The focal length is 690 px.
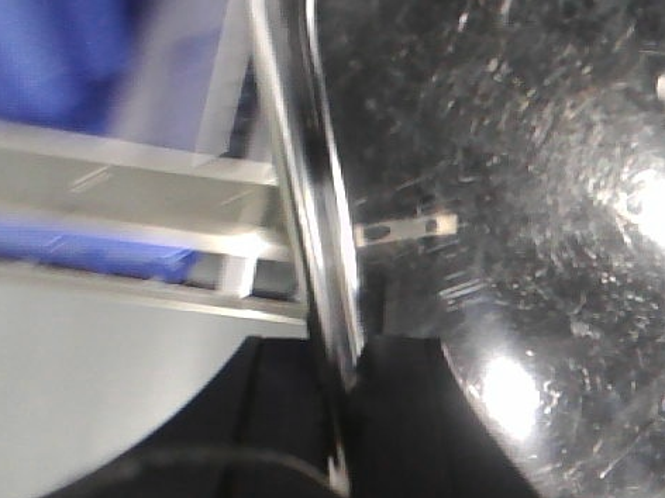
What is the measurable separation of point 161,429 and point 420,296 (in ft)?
0.235

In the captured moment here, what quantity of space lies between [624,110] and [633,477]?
85 mm

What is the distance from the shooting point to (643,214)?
150mm

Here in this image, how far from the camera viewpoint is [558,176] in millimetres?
148

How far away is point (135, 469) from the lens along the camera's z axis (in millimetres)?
75

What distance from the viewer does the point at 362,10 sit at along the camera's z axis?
0.423 ft

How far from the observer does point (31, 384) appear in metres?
1.123

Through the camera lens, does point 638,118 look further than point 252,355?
Yes

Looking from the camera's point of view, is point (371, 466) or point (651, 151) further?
point (651, 151)

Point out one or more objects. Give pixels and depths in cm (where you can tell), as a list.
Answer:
- aluminium rail (64, 176)
- blue bin (21, 30)
- silver tray (557, 211): 15.0 cm

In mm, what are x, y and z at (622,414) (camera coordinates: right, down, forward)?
(66, 38, 162)

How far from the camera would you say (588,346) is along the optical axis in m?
0.159

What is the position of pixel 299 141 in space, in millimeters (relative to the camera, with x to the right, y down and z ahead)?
(-6, -19, 122)

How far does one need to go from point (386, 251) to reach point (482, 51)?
0.044 meters

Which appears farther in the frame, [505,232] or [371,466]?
[505,232]

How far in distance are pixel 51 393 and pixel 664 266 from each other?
44.56 inches

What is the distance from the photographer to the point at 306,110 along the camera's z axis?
4.90 inches

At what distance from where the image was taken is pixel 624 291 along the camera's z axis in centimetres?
15.6
